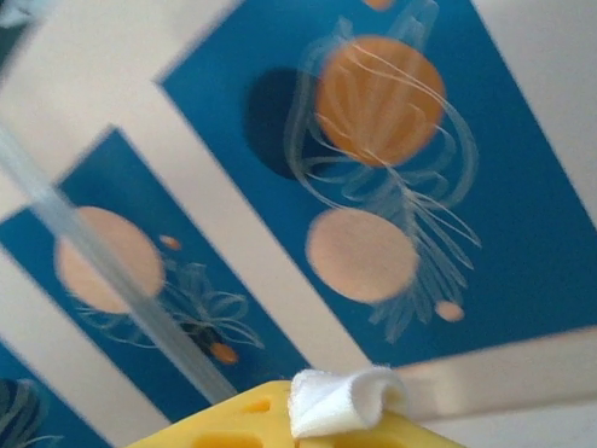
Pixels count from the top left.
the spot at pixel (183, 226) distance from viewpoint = 33.2 inches
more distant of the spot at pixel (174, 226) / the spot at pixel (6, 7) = the spot at pixel (6, 7)
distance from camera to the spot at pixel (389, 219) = 26.5 inches
